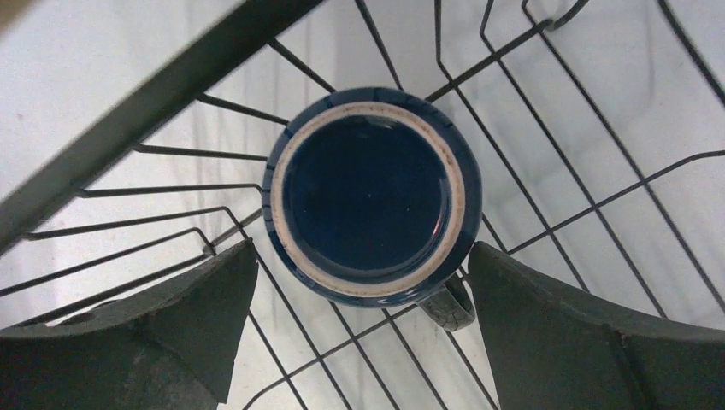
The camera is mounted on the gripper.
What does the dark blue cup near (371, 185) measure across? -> 7.9 centimetres
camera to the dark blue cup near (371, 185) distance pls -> 13.3 centimetres
